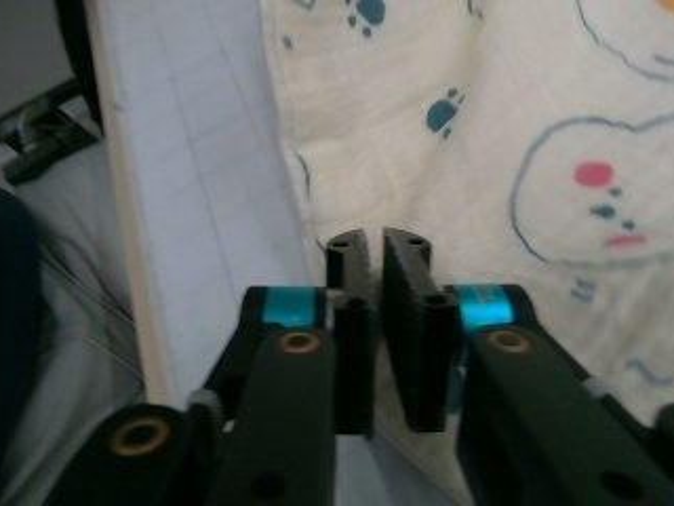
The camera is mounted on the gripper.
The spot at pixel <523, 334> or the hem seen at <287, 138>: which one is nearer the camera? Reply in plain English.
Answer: The spot at pixel <523, 334>.
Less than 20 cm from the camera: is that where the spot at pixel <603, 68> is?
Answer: yes
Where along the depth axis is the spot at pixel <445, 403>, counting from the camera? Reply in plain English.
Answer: Roughly 8 cm.
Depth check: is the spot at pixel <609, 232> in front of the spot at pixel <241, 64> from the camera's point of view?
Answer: yes
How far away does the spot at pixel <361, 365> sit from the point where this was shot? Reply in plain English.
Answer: Around 8 cm.
